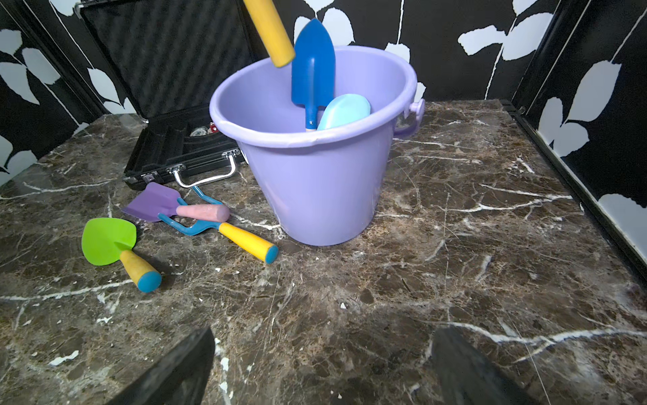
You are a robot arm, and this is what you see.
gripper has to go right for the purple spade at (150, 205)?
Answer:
No
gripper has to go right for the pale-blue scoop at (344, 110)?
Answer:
Yes
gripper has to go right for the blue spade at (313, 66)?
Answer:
No
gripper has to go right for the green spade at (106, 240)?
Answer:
No
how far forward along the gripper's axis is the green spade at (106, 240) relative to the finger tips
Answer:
Roughly 9.1 inches
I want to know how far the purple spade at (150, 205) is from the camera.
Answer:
Roughly 15.7 inches
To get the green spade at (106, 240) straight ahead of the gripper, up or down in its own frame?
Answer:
Down
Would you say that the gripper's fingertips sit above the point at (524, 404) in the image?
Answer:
Yes
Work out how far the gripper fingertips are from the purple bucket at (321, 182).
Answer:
Roughly 5.5 inches
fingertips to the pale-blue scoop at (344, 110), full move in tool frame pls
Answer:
Right: 1.2 inches, then up: 2.4 inches, then forward: 10.5 inches
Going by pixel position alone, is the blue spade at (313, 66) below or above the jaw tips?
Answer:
Above
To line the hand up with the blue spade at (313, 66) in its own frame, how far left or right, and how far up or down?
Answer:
Left: 0.5 inches, then up: 4.4 inches
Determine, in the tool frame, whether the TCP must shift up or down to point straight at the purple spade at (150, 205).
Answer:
Down
